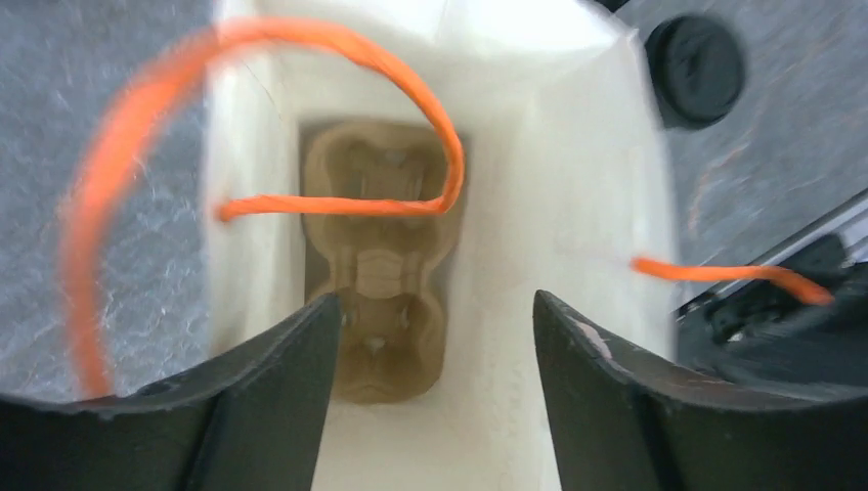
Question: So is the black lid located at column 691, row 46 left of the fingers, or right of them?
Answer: Right.

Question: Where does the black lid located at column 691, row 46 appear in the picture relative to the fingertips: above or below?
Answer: Above.

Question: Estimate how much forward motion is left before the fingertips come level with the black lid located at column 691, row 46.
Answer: 246 millimetres.

